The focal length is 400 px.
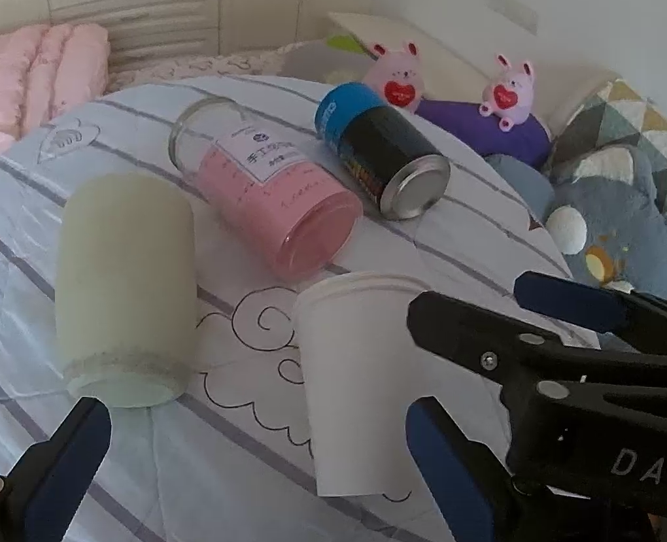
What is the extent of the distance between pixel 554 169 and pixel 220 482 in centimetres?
92.6

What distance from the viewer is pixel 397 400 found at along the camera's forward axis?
0.15 meters

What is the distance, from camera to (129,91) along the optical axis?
366 mm

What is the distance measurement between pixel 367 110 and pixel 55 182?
0.26 m

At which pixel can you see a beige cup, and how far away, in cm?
(124, 289), 15.4 cm

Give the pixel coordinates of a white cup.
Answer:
(353, 384)

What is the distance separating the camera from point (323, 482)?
15.5cm

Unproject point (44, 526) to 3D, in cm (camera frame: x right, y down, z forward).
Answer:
(-5.7, 5.4, 5.5)

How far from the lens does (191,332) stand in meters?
0.18

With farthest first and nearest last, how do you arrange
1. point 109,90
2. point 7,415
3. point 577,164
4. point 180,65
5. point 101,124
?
point 180,65
point 109,90
point 577,164
point 101,124
point 7,415

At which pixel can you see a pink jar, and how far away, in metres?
[271, 201], 0.214 metres

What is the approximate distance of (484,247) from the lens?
1.007 feet

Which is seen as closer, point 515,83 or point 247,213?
point 247,213

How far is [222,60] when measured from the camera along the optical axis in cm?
135.1

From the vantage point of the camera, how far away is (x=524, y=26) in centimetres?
104.2

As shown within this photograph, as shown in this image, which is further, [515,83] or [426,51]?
[426,51]

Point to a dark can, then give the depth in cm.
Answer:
(379, 152), 27.7 cm

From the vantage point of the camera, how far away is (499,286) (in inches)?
11.20

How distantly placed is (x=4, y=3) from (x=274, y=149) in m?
1.90

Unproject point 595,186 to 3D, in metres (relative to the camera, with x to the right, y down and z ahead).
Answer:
(0.532, -0.170, 0.670)

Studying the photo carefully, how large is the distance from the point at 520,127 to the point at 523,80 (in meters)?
0.11
